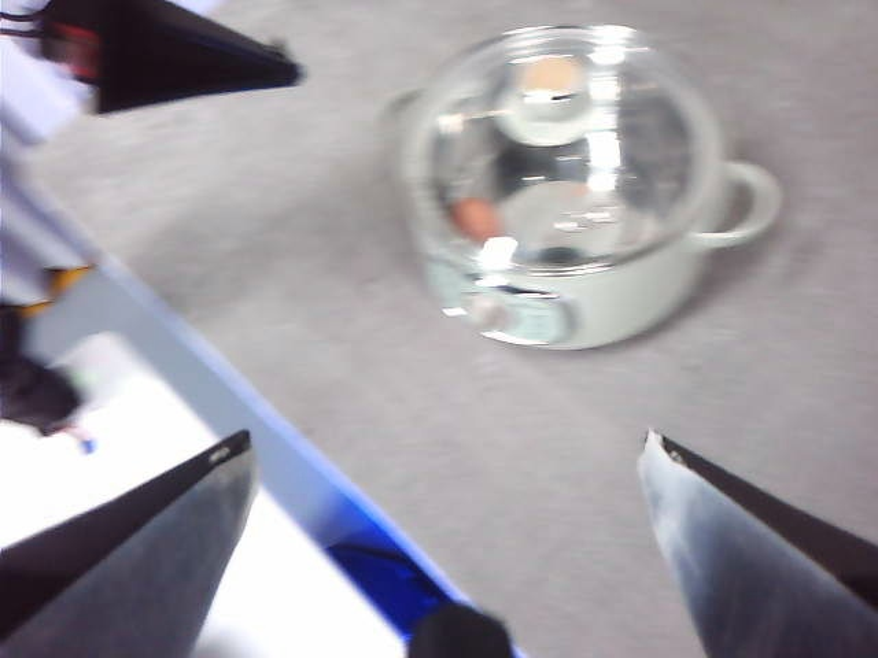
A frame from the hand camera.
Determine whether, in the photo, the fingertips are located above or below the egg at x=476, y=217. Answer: below
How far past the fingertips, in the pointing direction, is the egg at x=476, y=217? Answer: 16.7 in
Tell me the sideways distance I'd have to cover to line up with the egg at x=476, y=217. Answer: right 1.0 in
